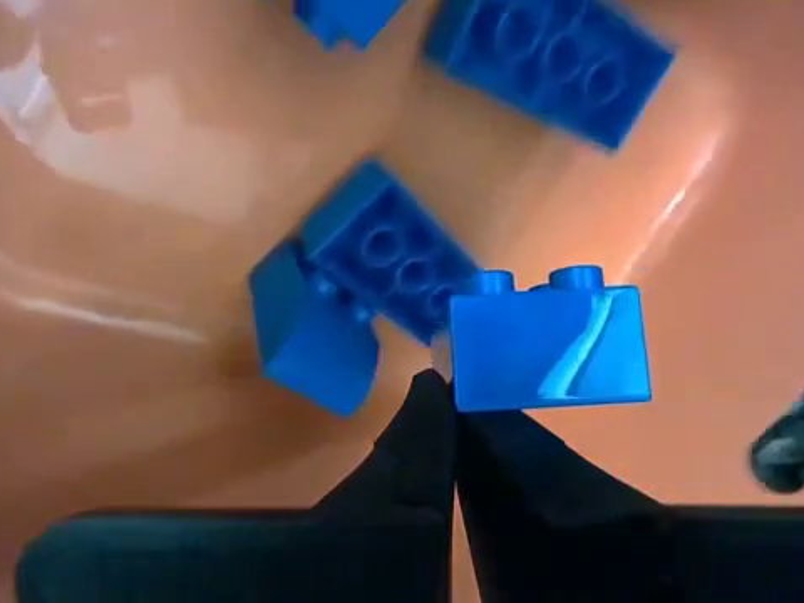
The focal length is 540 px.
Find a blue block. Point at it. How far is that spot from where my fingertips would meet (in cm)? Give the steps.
Where the fingertips would meet: pixel (445, 402), depth: about 11.0 cm
Blue block: pixel (548, 350), depth: about 9.0 cm
Forward = object depth - fingertip depth = 9.0 - 11.0 = -2.0 cm
Right of the fingertips: about 1.5 cm
Down from the fingertips: about -1.2 cm
Distance = sqrt(forward^2 + right^2 + down^2) = sqrt((-2.0)^2 + 1.5^2 + (-1.2)^2) = 2.8 cm
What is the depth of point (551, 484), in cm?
6.3
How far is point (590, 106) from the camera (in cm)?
14.8
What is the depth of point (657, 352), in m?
0.20
